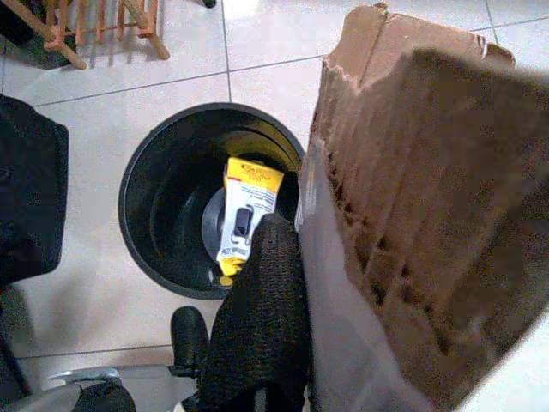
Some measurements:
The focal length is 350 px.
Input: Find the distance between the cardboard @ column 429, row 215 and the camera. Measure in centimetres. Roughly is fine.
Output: 5 cm.
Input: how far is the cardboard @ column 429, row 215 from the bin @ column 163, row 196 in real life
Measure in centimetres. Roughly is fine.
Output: 49 cm.
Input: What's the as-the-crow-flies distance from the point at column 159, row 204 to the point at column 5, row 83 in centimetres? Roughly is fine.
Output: 56 cm.
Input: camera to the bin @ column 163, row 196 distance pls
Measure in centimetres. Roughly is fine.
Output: 50 cm.
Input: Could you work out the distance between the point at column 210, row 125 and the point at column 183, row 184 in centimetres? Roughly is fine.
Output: 13 cm.
